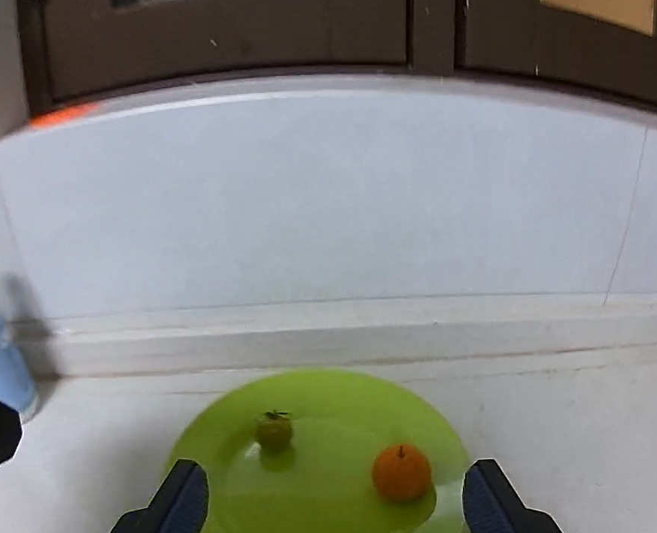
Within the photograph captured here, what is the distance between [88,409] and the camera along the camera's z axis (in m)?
0.39

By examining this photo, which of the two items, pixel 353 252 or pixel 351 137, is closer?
pixel 351 137

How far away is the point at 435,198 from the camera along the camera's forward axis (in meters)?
0.39

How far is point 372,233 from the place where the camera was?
397 millimetres

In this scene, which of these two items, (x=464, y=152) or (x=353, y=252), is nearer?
(x=464, y=152)

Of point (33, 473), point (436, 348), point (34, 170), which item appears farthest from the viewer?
point (436, 348)

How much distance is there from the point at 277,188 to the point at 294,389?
0.17m

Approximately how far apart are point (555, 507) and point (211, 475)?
262mm

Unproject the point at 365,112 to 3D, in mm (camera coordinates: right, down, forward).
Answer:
(28, -121, 349)

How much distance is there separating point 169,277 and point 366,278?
17.8 centimetres

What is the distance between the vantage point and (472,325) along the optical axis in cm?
42.7

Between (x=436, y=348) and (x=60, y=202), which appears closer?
(x=60, y=202)

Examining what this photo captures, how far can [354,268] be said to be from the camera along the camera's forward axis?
41.2 centimetres

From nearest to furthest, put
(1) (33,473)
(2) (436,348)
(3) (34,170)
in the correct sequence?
(1) (33,473) < (3) (34,170) < (2) (436,348)

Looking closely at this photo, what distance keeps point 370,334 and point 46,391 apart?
1.115 feet

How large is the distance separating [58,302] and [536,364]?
0.49 metres

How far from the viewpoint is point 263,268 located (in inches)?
16.03

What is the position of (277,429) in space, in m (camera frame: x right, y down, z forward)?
(-0.039, 0.122, 0.332)

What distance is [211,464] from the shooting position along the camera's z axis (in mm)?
316

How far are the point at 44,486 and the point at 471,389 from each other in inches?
15.42

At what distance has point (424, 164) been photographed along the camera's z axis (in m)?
0.37

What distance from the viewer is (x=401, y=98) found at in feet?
1.13

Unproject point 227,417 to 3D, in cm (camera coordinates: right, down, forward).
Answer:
(-8.2, 12.0, 35.5)
